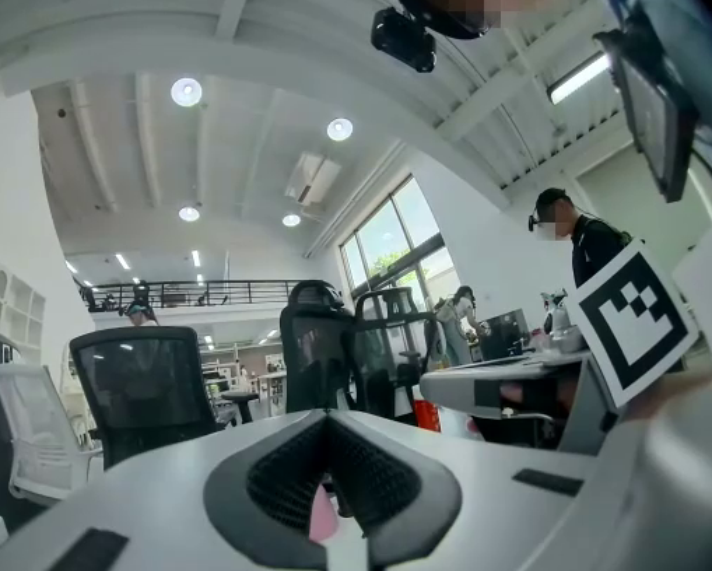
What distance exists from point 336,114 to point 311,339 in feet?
14.425

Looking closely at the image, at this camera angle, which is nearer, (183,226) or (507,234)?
(507,234)

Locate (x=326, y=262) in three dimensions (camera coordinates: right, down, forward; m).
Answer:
(-0.839, -0.677, 6.071)

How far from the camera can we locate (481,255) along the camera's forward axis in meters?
3.164

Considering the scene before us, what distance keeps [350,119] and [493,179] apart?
2.759 metres

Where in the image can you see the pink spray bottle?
(322, 515)

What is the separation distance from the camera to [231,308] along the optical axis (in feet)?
14.306

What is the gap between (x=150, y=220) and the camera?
369.1 centimetres

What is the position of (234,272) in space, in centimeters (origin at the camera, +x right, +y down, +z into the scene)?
(-309.2, -38.7, 485.4)

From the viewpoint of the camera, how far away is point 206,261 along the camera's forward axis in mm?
4608

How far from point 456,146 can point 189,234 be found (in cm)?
573.0

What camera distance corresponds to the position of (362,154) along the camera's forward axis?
436.2cm

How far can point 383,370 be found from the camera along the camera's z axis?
3.502 feet

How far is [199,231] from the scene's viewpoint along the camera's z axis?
14.673 ft

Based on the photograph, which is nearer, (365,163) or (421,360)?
(421,360)

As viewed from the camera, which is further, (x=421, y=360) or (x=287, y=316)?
(x=421, y=360)

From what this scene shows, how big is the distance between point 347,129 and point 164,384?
4291 mm

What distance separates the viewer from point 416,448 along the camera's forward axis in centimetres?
6.5
